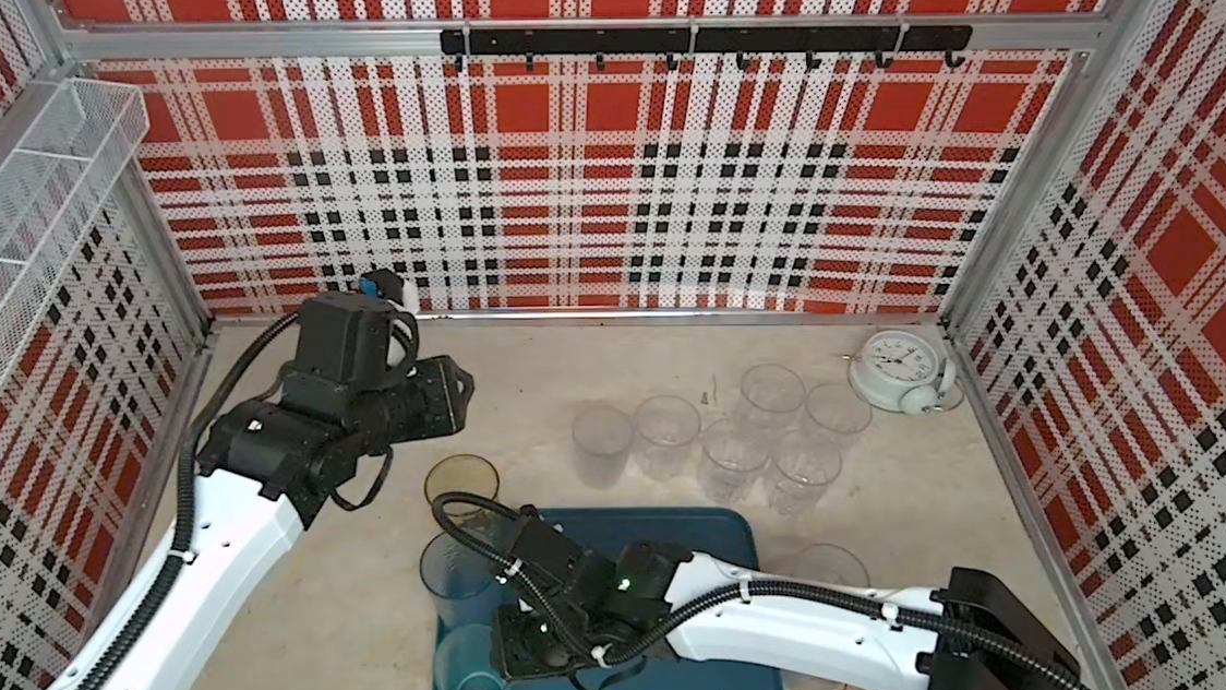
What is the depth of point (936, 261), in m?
1.199
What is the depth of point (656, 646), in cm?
57.0
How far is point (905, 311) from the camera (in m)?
1.262
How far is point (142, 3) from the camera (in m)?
0.896
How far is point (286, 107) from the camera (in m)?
1.000
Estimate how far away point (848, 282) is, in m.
1.238
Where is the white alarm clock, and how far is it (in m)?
(900, 370), 1.108 m
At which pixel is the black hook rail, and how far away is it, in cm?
(886, 39), 90.2 cm
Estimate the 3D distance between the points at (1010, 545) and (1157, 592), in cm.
15.5
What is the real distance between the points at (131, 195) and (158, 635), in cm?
80.5
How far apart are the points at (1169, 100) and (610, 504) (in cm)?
75.3
